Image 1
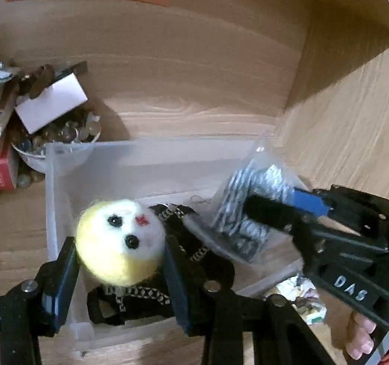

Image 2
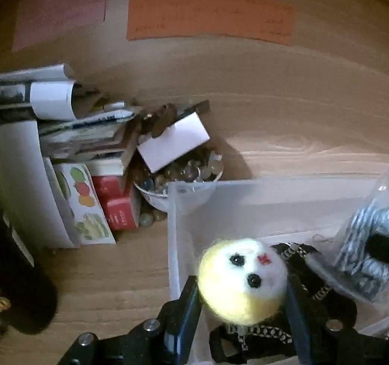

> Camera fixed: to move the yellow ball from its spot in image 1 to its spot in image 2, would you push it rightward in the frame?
yes
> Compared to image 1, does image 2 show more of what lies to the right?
no
